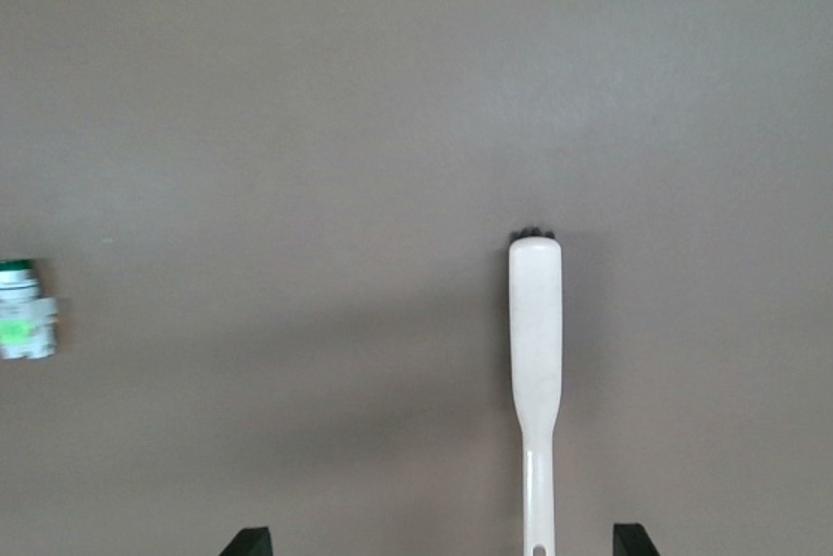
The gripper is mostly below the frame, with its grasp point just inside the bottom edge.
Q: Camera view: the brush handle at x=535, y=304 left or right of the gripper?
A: Right.
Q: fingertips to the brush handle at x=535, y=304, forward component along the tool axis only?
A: 27.5 cm.
